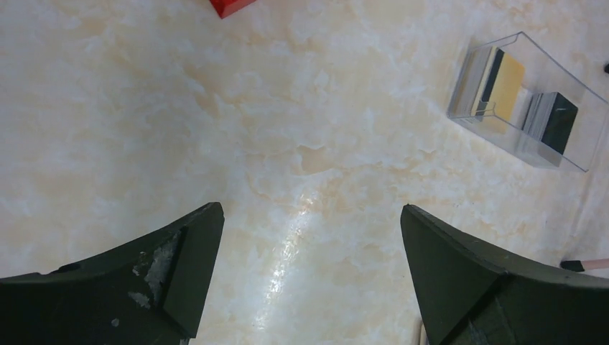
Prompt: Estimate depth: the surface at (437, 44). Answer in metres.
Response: 0.360 m, roughly.

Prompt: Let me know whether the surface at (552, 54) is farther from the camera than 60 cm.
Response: no

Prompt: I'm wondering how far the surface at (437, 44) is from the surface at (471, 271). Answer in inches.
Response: About 13.6 in apart.

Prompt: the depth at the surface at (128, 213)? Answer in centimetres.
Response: Approximately 25.6 cm.

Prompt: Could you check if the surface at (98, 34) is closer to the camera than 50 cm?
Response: yes

